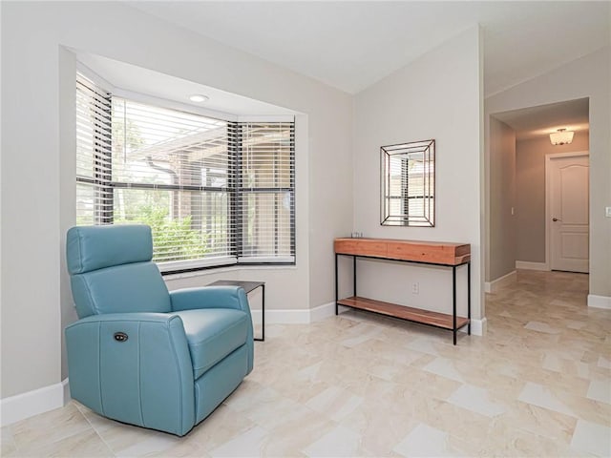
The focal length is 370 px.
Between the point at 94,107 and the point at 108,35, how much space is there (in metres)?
0.57

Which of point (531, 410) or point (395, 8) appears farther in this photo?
point (395, 8)

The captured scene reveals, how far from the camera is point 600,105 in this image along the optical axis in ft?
13.7

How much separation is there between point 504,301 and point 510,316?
2.23 feet

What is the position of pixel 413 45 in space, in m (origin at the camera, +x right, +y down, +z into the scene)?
(1.01, -1.71, 3.46)

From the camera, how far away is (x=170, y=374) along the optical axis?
1.75 meters

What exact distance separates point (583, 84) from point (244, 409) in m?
4.96

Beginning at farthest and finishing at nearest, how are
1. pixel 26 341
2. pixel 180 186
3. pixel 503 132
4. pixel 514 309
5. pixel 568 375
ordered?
pixel 503 132 → pixel 514 309 → pixel 180 186 → pixel 568 375 → pixel 26 341

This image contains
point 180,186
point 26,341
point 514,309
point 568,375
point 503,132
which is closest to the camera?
point 26,341

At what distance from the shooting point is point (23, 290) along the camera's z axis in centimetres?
204

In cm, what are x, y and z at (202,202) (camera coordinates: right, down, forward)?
(-98, -25, 354)

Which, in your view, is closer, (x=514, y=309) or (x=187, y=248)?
(x=187, y=248)

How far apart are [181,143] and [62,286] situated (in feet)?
5.40

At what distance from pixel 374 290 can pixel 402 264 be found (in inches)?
18.6

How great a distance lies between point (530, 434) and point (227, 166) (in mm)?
3141

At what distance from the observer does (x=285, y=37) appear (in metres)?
3.08

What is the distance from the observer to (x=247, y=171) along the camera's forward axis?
380 centimetres

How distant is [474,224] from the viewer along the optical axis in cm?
338

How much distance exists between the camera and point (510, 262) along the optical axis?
19.0 ft

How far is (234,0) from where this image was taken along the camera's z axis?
2.57 m

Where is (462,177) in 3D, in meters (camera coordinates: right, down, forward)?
(1.46, -0.47, 3.44)

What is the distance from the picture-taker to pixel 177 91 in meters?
3.01
